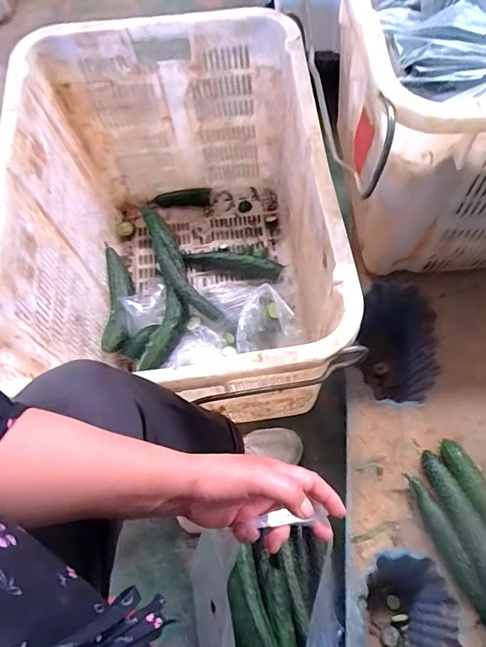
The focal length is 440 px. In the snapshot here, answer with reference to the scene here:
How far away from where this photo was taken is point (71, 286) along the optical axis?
0.82 metres

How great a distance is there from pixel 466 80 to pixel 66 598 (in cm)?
65.7

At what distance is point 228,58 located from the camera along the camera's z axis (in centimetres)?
90.5

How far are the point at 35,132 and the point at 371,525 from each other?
79.9 cm

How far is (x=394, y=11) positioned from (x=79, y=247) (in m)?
0.65

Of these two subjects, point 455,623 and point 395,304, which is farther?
point 395,304

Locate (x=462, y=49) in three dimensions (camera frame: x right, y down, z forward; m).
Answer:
(0.269, -0.327, 0.561)

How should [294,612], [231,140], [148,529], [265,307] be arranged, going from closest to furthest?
[294,612]
[148,529]
[265,307]
[231,140]

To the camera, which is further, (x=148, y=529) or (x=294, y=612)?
(x=148, y=529)

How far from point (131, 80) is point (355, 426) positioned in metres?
0.75

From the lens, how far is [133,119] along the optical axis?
0.98 meters

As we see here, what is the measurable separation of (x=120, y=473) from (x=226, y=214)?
84.0 cm

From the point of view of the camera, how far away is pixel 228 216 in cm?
108.3

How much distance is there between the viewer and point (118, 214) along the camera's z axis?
1119 mm

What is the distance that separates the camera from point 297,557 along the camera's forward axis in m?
0.65

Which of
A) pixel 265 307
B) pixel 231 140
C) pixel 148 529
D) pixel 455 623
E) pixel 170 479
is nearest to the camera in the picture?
pixel 170 479

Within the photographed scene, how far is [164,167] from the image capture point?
1078 mm

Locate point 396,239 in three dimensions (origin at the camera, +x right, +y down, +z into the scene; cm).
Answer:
(25.2, -13.1, 72.1)

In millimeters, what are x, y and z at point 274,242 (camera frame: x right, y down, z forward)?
(77, -177, 1047)

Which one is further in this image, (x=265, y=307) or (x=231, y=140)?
(x=231, y=140)

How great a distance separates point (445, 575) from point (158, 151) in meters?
0.98

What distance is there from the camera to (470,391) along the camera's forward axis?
692mm

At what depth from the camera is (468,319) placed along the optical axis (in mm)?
762
